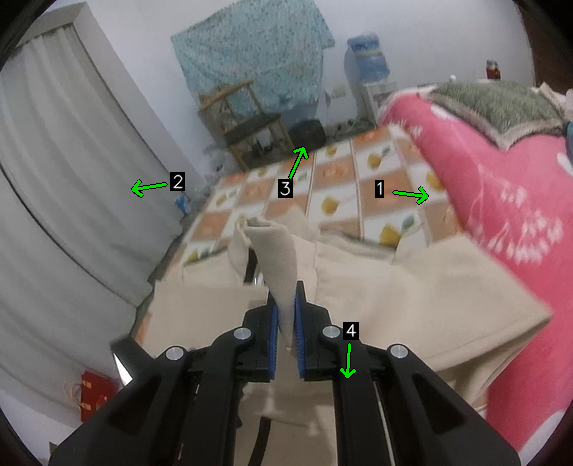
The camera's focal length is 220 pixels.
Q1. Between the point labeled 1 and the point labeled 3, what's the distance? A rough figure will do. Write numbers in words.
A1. One hundred thirty-eight centimetres.

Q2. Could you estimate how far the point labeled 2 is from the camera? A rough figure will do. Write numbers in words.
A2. One hundred twenty-eight centimetres.

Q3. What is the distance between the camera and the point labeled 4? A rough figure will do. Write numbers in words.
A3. Six centimetres.

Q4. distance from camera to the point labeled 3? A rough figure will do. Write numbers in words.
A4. One hundred fifty-four centimetres.

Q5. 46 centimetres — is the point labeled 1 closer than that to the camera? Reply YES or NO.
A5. YES.

